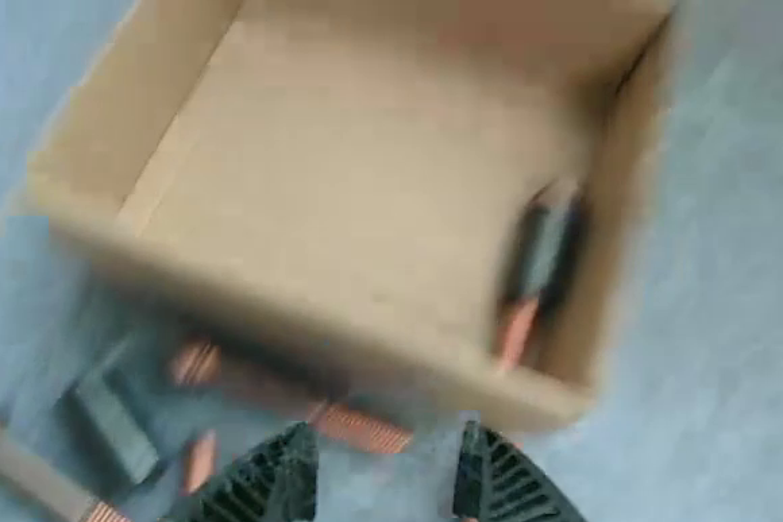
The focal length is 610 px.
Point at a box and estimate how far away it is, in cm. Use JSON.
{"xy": [311, 169], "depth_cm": 21.5}
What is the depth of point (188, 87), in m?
0.21
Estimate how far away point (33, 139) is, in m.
0.21
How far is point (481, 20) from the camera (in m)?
0.24
